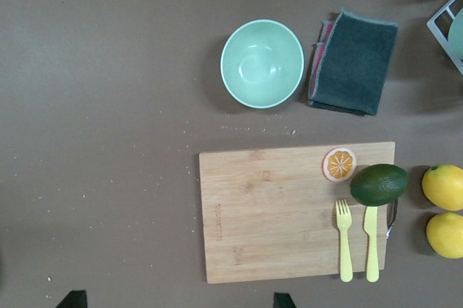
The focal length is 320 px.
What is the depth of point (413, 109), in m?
0.520
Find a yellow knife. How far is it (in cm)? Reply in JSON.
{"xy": [371, 212], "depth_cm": 54.3}
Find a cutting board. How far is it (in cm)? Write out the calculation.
Position in the image: (270, 216)
Edges: (296, 147), (304, 275)
Size in the image = sqrt((304 - 296)^2 + (275 - 147)^2) = 128 px
Physical size: about 23.3 cm
Distance from the camera = focal length * physical size / size in the image = 320 * 23.3 / 128 = 58.2 cm
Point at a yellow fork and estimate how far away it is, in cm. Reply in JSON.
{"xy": [344, 218], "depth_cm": 53.5}
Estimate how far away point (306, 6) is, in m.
0.478
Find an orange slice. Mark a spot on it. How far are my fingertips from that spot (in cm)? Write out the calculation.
Where the fingertips would meet: pixel (183, 300), depth: about 16.4 cm
Orange slice: pixel (338, 165), depth: about 52.0 cm
Ahead = object depth - fingertip depth = 52.0 - 16.4 = 35.6 cm
Right of the fingertips: about 23.3 cm
Down from the fingertips: about -9.2 cm
Total distance = sqrt(ahead^2 + right^2 + down^2) = sqrt(35.6^2 + 23.3^2 + (-9.2)^2) = 43.5 cm
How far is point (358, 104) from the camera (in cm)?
49.3
